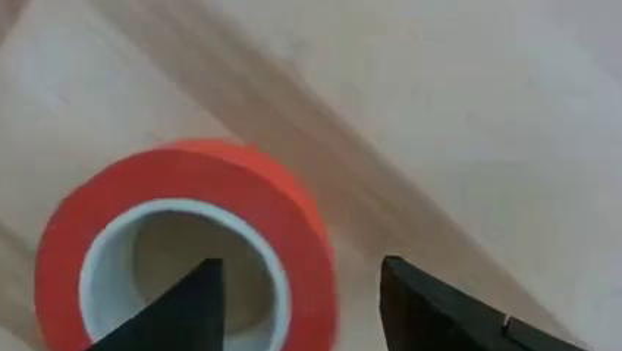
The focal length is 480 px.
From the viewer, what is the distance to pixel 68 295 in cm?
9.8

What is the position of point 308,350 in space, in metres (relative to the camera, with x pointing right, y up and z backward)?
(-0.001, -0.038, -0.102)

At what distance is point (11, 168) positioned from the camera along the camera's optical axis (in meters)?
0.114

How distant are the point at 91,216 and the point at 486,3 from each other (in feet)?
0.317

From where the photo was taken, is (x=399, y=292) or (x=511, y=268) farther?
(x=511, y=268)

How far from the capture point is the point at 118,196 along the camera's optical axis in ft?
0.312

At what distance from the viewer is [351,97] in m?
0.112

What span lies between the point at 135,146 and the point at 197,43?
0.029 meters

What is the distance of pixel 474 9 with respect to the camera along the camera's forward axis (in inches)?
4.31

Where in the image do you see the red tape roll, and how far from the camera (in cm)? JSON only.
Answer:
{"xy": [179, 175], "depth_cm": 9.5}

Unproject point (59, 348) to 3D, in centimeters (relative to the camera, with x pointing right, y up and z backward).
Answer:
(-5.7, -3.9, -9.9)

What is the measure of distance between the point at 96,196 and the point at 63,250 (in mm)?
14

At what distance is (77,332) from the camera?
0.099 meters

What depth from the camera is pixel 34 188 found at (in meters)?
0.115

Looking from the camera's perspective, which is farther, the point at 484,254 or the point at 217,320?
the point at 484,254

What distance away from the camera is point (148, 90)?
0.111m

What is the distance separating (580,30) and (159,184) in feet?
0.316
